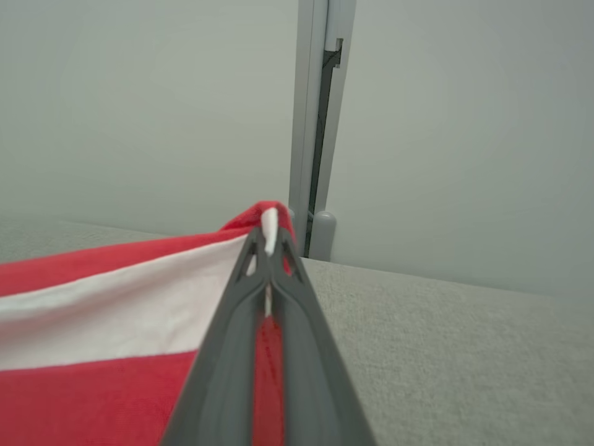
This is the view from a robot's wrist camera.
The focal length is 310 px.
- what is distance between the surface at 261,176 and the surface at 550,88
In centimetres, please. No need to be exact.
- 40 cm
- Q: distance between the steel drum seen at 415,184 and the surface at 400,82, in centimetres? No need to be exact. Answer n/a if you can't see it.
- n/a
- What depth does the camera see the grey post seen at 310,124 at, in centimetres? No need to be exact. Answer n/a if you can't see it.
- 45 cm
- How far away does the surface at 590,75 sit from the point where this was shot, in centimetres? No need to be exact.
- 37 cm
